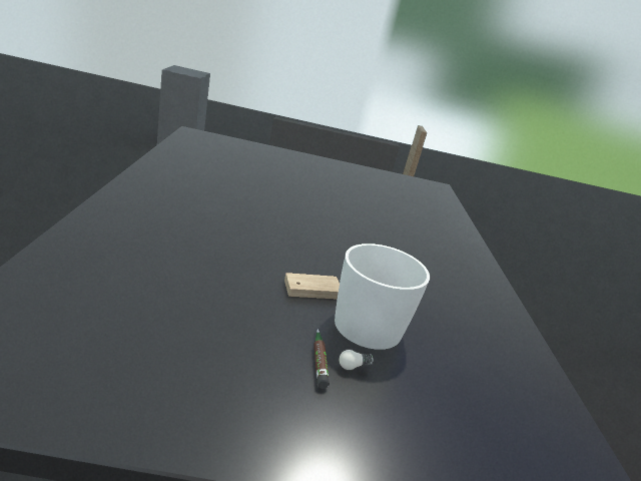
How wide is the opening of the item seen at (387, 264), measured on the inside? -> 9 centimeters
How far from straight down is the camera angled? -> 64 degrees
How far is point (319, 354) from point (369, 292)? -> 8 centimeters
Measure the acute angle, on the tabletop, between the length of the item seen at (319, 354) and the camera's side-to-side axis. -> 86 degrees
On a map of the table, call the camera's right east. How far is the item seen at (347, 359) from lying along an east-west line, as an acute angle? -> 15 degrees
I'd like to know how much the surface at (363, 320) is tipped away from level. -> 84 degrees
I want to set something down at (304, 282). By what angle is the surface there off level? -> 1 degree
